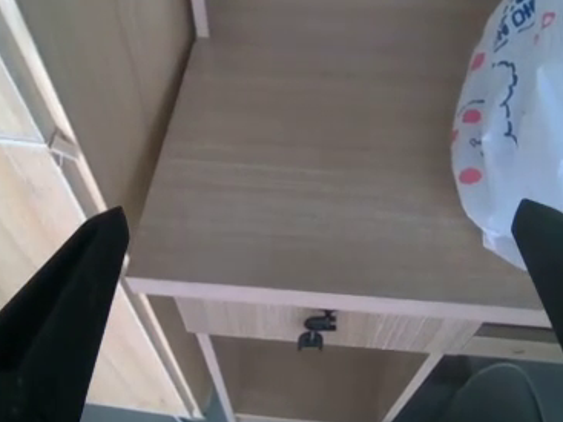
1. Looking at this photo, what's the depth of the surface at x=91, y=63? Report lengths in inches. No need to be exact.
15 inches.
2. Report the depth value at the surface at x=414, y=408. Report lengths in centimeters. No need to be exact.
106 centimeters.
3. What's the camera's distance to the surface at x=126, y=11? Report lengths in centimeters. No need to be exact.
44 centimeters.
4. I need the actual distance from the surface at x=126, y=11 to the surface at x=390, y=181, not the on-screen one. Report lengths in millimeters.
281 millimeters.
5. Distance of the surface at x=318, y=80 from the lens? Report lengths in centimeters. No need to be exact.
58 centimeters.
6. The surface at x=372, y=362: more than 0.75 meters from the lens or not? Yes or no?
Yes.
